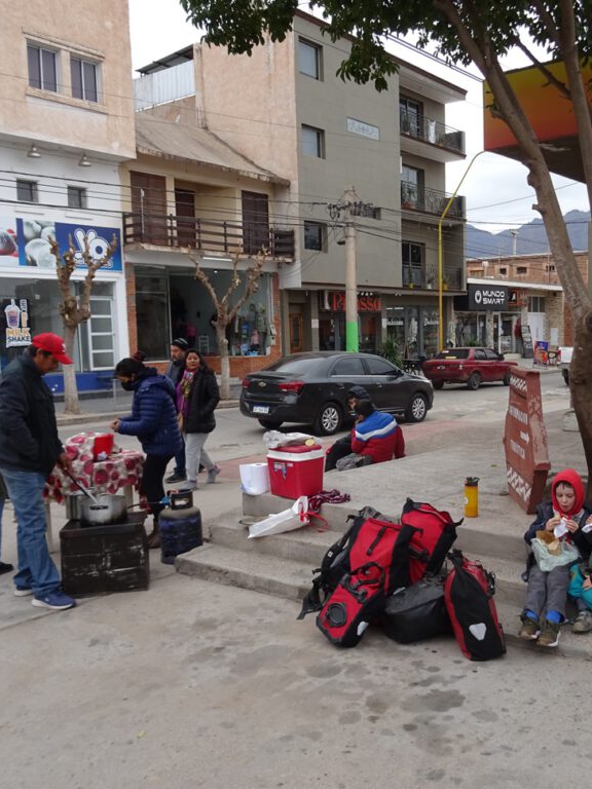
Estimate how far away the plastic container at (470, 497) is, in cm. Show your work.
Opposite edges: (471, 476), (471, 518)
Actual size ~ 33.4 cm
Size in pixels = 518 - 476 = 42 px
Focal length ~ 720 px
Distance = focal length * actual size / size in pixels = 720 * 33.4 / 42 = 572.6 cm
